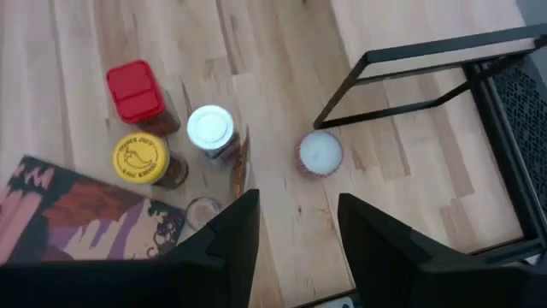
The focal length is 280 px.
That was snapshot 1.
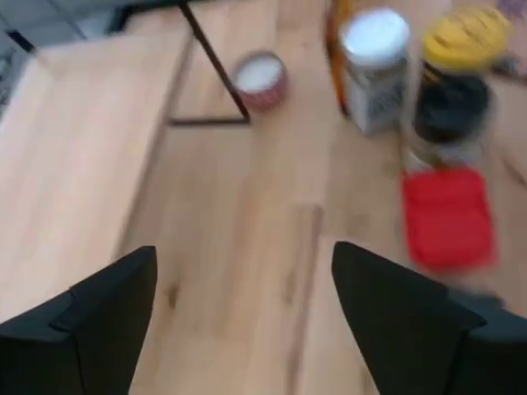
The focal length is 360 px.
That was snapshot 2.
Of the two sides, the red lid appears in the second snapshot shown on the right.
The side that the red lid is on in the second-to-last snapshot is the left.
